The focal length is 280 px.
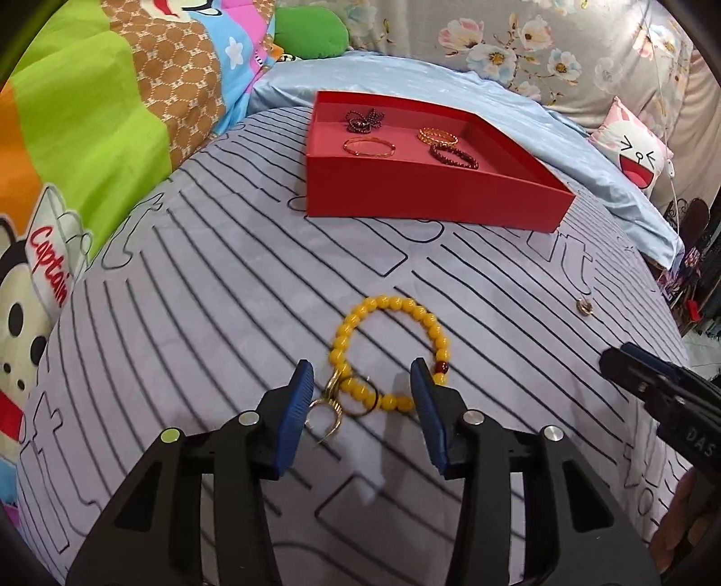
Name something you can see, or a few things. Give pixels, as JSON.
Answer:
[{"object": "yellow bead bracelet", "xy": [392, 343]}]

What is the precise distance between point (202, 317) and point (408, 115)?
371 millimetres

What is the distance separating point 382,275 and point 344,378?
70 mm

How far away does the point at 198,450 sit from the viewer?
0.206 feet

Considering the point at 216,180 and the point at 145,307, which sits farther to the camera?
the point at 216,180

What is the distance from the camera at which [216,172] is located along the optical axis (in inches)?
8.89

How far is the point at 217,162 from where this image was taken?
23.9cm

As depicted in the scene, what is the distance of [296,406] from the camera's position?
0.293 ft

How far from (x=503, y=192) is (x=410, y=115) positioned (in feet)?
0.770

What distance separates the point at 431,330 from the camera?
14.8cm

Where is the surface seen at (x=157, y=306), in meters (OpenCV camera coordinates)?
(-0.122, 0.008, 0.134)

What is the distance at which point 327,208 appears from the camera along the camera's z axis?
0.188 meters

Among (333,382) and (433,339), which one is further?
(433,339)

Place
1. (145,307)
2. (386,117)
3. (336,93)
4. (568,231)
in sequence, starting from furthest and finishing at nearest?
1. (386,117)
2. (336,93)
3. (568,231)
4. (145,307)

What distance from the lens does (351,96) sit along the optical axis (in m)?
0.310

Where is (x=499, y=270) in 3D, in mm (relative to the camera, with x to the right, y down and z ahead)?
(103, -17, 187)

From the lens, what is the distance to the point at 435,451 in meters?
0.072
